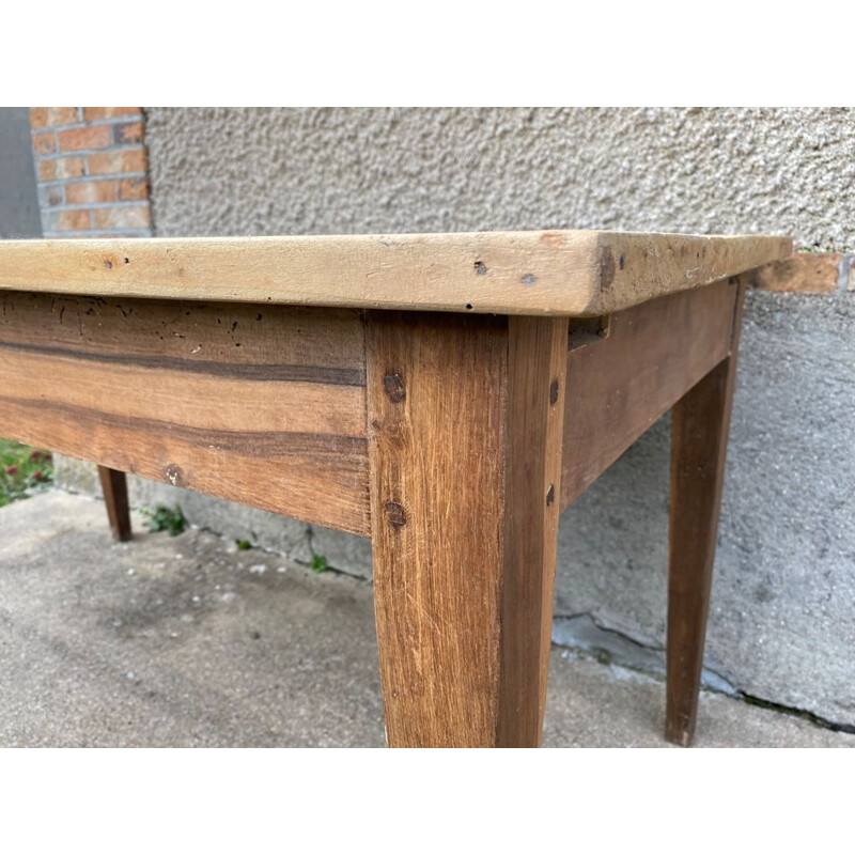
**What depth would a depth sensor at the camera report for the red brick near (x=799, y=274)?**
About 2.14 metres.

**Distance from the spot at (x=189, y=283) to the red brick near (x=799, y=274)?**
Around 1.27 metres, point to point.

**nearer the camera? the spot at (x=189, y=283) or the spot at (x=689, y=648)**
The spot at (x=189, y=283) sits closer.

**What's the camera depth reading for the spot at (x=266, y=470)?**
The camera is 1.44 metres from the spot at (x=266, y=470).

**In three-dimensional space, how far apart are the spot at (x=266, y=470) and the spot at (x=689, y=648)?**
Roughly 1.10 metres in a straight line.

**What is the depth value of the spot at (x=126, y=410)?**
About 1.53 metres.

